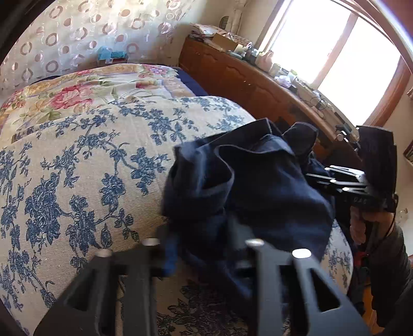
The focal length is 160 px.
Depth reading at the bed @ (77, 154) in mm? 124
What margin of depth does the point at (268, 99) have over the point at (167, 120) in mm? 847
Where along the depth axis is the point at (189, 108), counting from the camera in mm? 235
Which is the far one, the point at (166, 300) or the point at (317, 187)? point at (317, 187)
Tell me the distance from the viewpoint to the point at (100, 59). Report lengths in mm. 991
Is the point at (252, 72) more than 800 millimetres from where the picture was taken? Yes.
